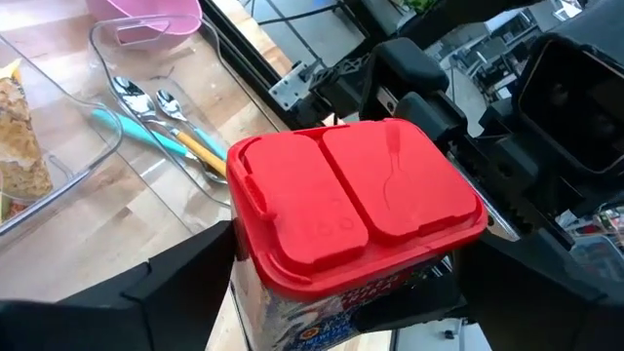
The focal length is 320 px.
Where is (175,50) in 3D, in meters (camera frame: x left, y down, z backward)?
(0.217, -0.200, -0.490)

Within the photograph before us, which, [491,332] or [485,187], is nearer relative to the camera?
[491,332]

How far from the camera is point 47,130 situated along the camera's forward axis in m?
0.323

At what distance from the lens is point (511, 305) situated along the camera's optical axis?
0.251 ft

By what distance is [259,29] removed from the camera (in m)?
0.673

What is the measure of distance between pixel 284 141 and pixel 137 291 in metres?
0.049

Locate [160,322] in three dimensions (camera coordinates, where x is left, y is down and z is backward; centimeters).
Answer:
(3.1, 2.9, -6.4)

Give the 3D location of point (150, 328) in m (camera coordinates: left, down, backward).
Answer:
(0.032, 0.029, -0.061)

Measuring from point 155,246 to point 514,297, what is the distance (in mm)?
354

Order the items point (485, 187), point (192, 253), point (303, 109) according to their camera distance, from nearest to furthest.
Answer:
point (192, 253)
point (485, 187)
point (303, 109)

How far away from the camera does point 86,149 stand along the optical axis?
1.116 ft

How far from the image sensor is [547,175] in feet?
0.406

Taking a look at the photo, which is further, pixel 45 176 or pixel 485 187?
pixel 45 176

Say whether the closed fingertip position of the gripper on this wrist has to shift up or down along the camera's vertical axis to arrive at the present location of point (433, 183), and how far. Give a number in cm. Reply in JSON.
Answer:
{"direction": "up", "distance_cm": 1.8}

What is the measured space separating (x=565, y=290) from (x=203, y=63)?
1.830 feet

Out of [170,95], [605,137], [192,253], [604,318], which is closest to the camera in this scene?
[604,318]

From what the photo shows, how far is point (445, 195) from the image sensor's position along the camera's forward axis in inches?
3.38

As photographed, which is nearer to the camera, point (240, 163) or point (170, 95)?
point (240, 163)

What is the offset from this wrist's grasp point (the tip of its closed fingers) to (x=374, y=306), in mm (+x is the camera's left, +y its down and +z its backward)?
(-12, 27, -4)

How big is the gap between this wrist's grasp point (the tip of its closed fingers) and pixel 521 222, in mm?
80

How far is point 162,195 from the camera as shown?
0.377 meters

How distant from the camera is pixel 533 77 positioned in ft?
0.386

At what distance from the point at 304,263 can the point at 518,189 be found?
0.353ft

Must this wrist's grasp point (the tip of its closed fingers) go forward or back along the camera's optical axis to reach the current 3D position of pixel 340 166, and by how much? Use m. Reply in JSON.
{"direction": "back", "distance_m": 0.024}

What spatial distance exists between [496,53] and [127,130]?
16.464 feet

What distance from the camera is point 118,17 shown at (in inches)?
14.67
